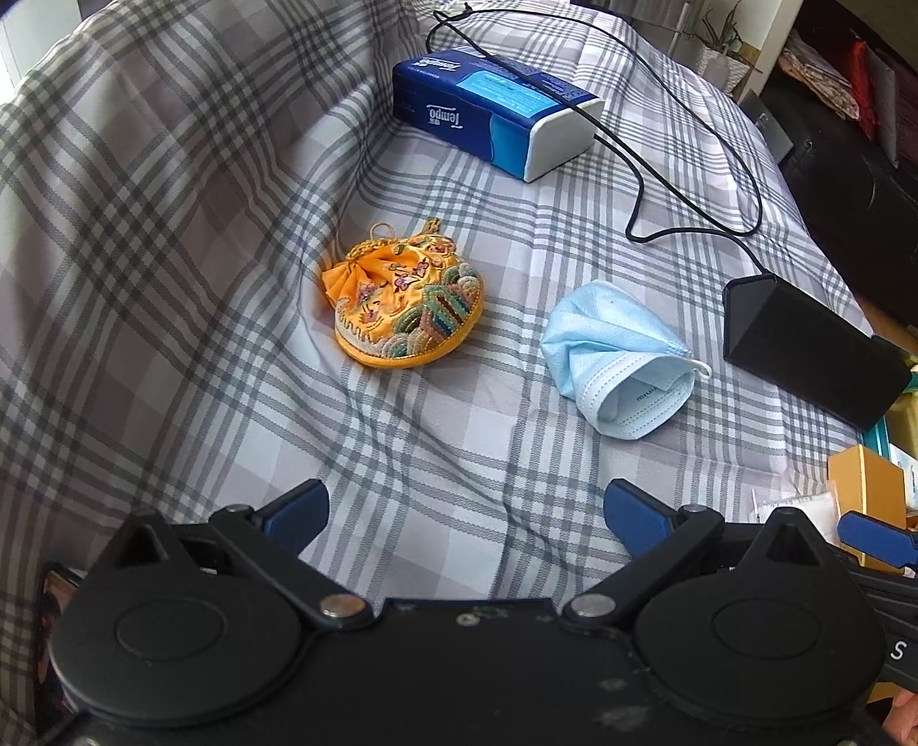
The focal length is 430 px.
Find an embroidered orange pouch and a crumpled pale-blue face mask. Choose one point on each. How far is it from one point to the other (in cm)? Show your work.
Embroidered orange pouch: at (405, 302), depth ~ 19.6 cm
Crumpled pale-blue face mask: at (617, 359), depth ~ 20.3 cm
Gap in the image plane ~ 10.6 cm
Depth gap = 20.3 - 19.6 = 0.7 cm
Total distance = sqrt(gap in the image plane**2 + depth gap**2) = sqrt(10.6**2 + 0.7**2) = 10.6 cm
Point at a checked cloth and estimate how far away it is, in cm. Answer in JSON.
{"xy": [172, 241], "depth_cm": 16.5}
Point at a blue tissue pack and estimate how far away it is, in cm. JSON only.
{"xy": [494, 112], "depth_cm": 27.3}
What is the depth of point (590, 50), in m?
0.419
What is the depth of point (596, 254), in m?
0.282
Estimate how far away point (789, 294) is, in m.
0.205
